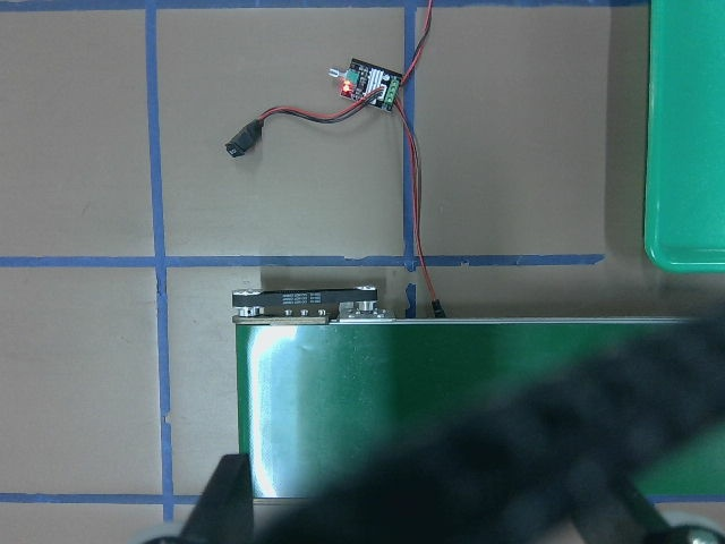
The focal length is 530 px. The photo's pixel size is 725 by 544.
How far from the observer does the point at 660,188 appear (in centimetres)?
49.5

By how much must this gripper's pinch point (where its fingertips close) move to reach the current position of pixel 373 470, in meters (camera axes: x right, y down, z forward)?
(-0.010, 0.006, 0.009)

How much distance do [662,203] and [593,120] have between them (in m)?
0.102

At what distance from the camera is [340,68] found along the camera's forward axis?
1.610ft

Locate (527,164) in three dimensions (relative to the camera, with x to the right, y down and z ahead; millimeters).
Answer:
(153, -103, 497)

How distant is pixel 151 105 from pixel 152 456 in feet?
1.119

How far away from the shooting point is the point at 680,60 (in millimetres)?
486

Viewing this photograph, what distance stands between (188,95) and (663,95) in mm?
443

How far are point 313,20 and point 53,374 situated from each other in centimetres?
42.4

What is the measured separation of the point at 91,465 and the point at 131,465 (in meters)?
0.041

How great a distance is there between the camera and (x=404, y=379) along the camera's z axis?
441 millimetres

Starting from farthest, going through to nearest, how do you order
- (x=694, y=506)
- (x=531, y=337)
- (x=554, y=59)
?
1. (x=694, y=506)
2. (x=554, y=59)
3. (x=531, y=337)

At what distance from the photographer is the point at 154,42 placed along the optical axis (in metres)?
0.490

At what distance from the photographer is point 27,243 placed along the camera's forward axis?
50.7 cm

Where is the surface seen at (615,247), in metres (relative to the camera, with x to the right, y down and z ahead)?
(0.239, -0.025, 0.503)

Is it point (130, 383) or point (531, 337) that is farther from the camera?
point (130, 383)

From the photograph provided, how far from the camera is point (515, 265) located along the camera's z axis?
1.656ft

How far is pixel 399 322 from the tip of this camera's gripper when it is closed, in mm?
280

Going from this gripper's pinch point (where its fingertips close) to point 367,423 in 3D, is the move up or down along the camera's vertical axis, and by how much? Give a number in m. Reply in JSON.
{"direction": "down", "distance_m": 0.069}

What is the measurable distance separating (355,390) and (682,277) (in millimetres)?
333

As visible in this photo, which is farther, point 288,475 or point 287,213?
point 287,213

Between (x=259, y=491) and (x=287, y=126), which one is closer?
(x=259, y=491)

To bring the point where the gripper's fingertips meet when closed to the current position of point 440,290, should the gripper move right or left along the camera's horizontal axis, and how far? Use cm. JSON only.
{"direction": "right", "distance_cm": 5.9}

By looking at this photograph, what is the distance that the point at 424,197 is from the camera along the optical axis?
50.0 cm

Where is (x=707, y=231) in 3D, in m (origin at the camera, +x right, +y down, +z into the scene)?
(0.325, -0.040, 0.499)

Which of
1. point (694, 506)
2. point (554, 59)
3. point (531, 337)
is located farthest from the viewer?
point (694, 506)

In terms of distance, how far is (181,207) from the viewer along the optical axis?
50.3 cm
